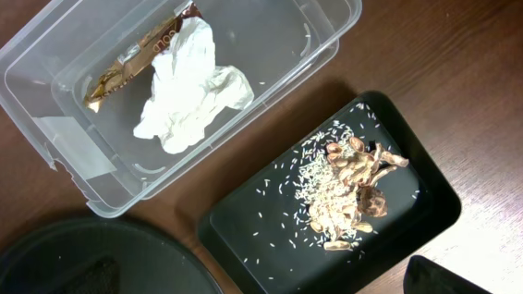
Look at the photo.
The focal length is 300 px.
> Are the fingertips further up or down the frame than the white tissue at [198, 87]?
down
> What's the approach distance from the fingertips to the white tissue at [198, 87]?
roughly 26.4 cm
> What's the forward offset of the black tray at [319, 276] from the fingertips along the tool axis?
roughly 22.1 cm
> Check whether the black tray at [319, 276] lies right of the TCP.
yes
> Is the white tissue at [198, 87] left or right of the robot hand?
left
